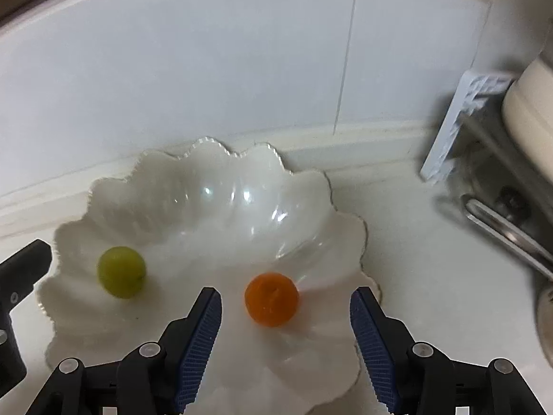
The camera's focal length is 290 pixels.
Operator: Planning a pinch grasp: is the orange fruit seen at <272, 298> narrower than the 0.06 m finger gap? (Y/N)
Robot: Y
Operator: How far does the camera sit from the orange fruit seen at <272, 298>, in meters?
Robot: Close to 0.223 m.
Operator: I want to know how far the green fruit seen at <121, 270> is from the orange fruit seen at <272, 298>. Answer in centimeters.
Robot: I'd say 13.5 cm.
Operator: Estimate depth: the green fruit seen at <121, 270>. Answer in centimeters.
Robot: Its depth is about 22.5 cm.
